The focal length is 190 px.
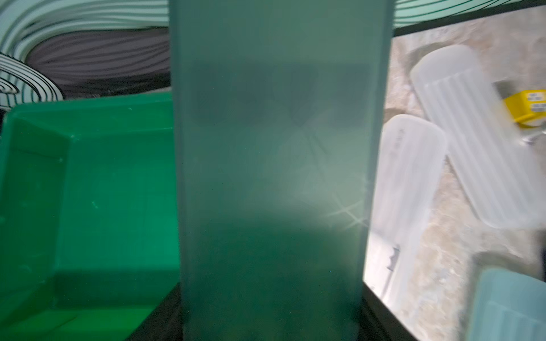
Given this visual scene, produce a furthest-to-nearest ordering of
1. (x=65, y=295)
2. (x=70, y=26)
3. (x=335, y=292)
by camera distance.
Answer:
(x=65, y=295)
(x=70, y=26)
(x=335, y=292)

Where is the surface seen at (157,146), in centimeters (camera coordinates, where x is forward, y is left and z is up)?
(26.7, 15.8, 3.3)

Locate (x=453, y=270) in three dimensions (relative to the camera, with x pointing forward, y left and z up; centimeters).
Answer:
(22.7, -21.8, -11.0)

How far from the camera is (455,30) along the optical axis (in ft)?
0.887

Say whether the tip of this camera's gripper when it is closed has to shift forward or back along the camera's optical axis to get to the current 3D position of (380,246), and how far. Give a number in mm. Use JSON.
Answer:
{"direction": "forward", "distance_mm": 131}

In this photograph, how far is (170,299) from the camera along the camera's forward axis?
0.204ft

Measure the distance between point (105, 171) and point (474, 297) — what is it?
48.7 cm

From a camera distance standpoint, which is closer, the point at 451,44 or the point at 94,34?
the point at 94,34

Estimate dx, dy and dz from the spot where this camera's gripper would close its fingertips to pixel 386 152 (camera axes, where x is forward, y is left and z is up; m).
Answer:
(0.150, -0.149, 0.074)

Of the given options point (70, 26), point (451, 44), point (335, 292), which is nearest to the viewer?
point (335, 292)

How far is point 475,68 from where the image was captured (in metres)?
0.258

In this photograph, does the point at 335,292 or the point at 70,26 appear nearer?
the point at 335,292

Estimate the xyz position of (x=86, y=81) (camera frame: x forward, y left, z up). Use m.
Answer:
(0.278, 0.269, 0.124)

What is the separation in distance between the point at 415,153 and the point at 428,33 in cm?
17.2

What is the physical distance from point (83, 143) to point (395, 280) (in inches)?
17.39

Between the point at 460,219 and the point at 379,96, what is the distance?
0.269m

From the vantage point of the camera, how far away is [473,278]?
22.3cm

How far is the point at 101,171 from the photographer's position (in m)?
0.264

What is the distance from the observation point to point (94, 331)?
0.203 meters

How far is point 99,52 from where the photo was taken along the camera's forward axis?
0.819ft

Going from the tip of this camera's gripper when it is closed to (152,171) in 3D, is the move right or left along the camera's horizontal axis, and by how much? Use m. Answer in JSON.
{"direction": "left", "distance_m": 0.161}

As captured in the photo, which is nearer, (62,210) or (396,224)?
(396,224)

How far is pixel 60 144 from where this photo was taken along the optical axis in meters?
0.256

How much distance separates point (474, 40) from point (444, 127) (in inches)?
5.29

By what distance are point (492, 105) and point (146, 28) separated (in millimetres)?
451

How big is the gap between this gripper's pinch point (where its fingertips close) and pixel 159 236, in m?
0.209

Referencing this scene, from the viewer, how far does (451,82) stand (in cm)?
25.7
